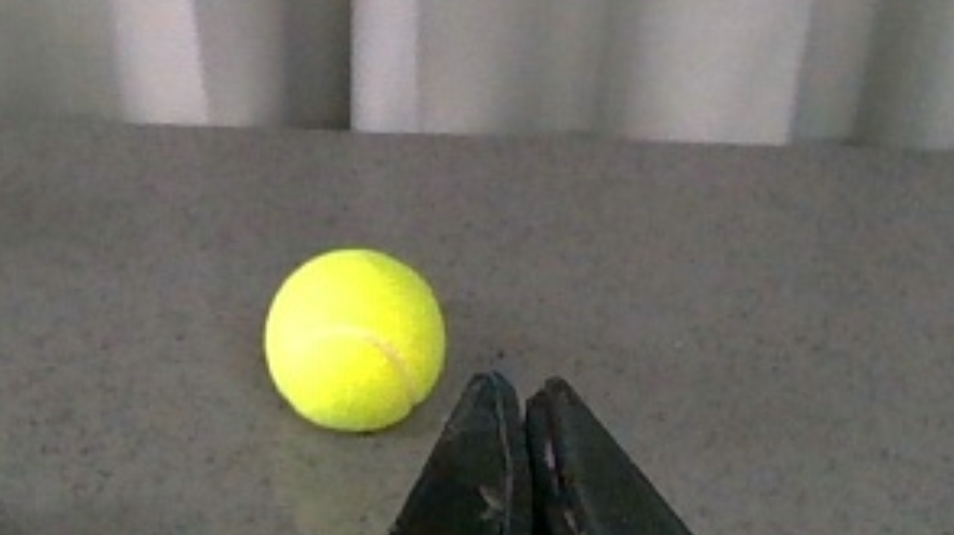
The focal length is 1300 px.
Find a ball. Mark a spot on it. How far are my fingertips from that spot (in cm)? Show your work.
Where the fingertips would meet: at (485, 412), depth ≈ 10.0 cm
Ball: at (358, 335), depth ≈ 45.9 cm
Forward = object depth - fingertip depth = 45.9 - 10.0 = 35.9 cm
Right of the fingertips ≈ -1.7 cm
Down from the fingertips ≈ 5.3 cm
Distance = √(forward² + right² + down²) = √(35.9² + (-1.7)² + 5.3²) = 36.3 cm
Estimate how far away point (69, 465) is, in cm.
47.7
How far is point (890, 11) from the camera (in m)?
0.677
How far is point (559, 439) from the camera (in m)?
0.089
